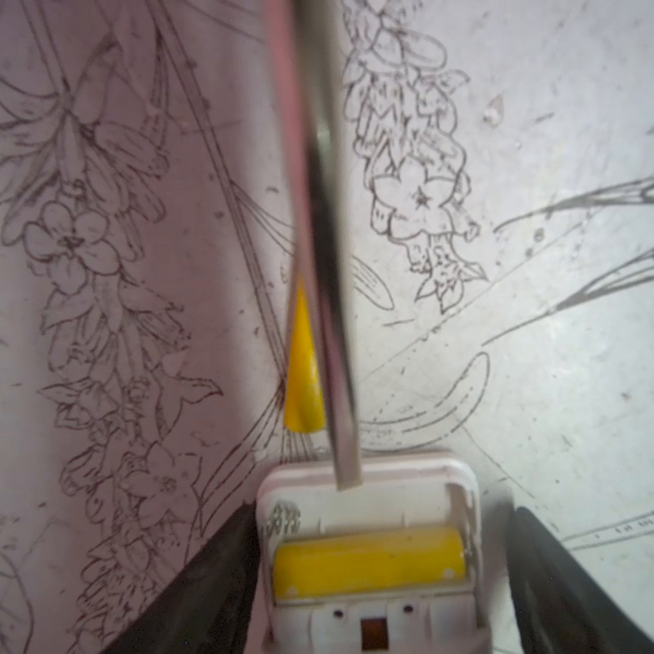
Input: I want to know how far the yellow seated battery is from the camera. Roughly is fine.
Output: about 8 cm
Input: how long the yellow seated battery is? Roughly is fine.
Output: about 4 cm
